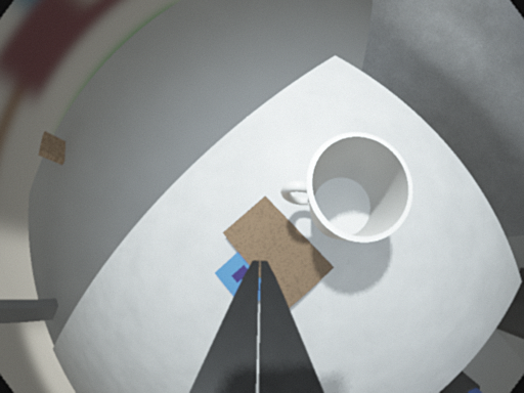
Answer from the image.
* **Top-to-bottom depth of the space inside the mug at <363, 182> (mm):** 110 millimetres
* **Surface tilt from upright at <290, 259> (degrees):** 81 degrees
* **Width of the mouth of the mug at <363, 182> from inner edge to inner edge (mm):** 86 millimetres
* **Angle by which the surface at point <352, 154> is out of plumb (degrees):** 1 degree
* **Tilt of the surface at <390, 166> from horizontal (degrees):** 89 degrees
